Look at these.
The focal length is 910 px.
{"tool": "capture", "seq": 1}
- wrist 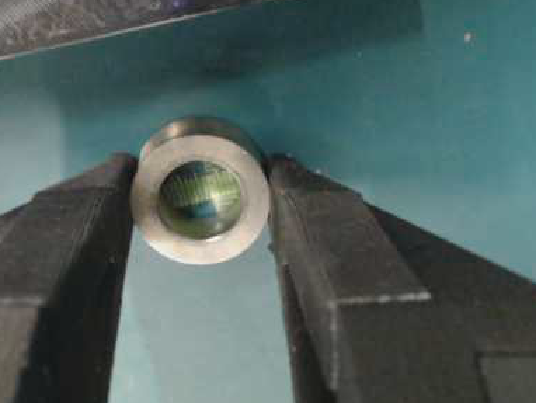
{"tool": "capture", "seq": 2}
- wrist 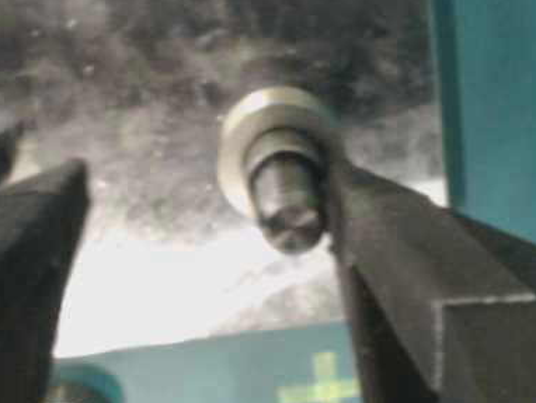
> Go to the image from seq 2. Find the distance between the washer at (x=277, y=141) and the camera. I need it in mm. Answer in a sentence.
The distance between the lens and the washer at (x=277, y=141) is 168 mm.
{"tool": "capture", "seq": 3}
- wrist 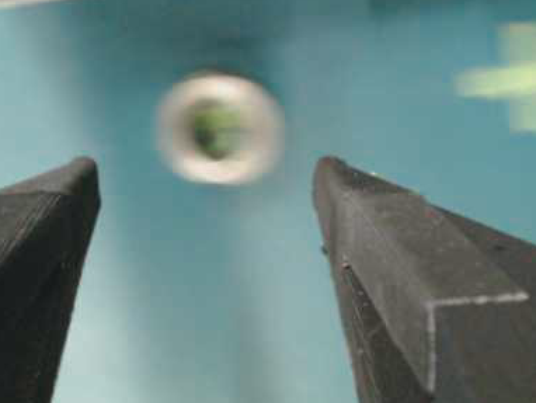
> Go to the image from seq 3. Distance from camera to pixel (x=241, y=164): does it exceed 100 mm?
yes
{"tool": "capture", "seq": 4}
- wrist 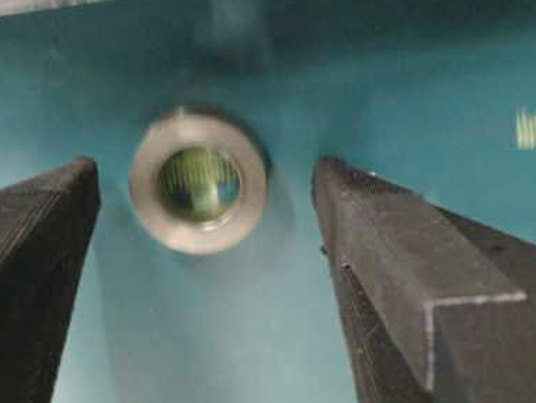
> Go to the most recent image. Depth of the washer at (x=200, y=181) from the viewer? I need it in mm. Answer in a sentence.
The washer at (x=200, y=181) appears at a camera distance of 171 mm.
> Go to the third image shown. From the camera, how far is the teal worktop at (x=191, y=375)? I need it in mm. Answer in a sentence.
The range from the camera to the teal worktop at (x=191, y=375) is 231 mm.
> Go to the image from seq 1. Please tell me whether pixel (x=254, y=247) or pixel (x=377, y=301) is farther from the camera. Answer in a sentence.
Of pixel (x=254, y=247) and pixel (x=377, y=301), the more remote from the camera is pixel (x=254, y=247).
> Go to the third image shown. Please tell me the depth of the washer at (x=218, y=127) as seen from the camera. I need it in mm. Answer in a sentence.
Seen from the camera, the washer at (x=218, y=127) lies at a depth of 209 mm.
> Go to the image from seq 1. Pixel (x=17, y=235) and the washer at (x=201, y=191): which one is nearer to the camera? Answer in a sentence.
The nearer to the camera, of pixel (x=17, y=235) and the washer at (x=201, y=191), is pixel (x=17, y=235).
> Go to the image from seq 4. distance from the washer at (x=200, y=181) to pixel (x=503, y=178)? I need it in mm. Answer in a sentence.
The distance separating the washer at (x=200, y=181) and pixel (x=503, y=178) is roughly 57 mm.
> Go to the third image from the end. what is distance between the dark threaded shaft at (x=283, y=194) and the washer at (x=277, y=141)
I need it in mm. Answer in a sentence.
The distance from the dark threaded shaft at (x=283, y=194) to the washer at (x=277, y=141) is 19 mm.
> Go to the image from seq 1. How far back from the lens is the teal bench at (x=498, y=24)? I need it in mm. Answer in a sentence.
The distance from the camera to the teal bench at (x=498, y=24) comes out to 164 mm.
